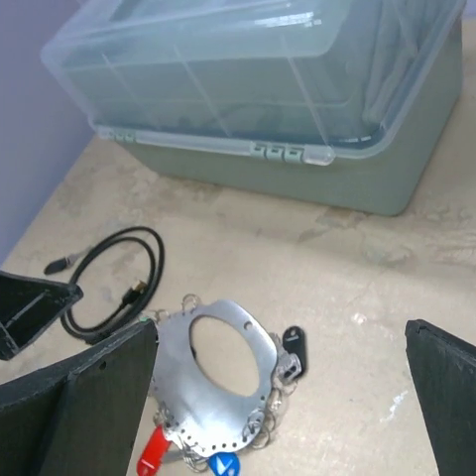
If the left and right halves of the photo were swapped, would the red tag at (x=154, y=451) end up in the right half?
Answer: yes
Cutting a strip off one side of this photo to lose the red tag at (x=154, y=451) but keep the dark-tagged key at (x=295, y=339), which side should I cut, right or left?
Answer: left
